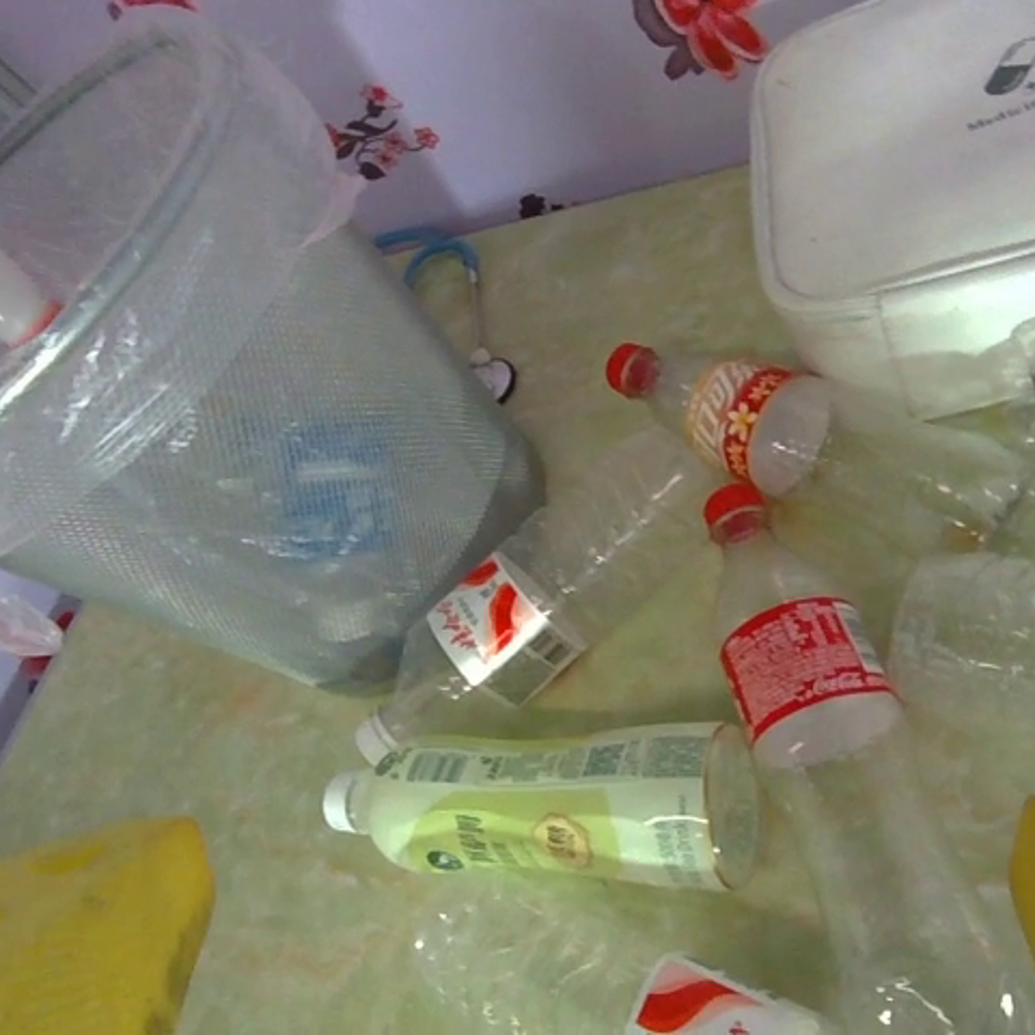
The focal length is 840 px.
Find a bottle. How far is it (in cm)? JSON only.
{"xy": [798, 436], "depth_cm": 40.5}
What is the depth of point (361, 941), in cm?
42.6
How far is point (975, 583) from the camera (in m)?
0.325
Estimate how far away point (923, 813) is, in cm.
30.7
